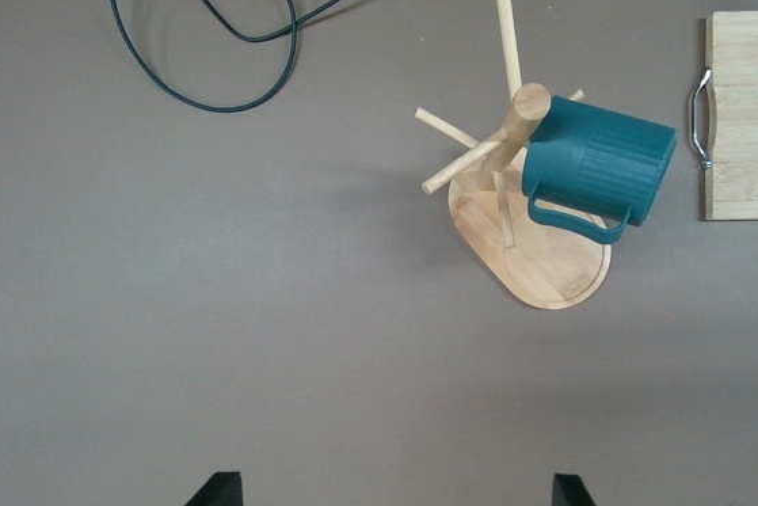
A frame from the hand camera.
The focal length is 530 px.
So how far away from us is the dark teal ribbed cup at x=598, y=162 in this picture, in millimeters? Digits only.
385
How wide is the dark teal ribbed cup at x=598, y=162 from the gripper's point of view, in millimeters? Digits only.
98
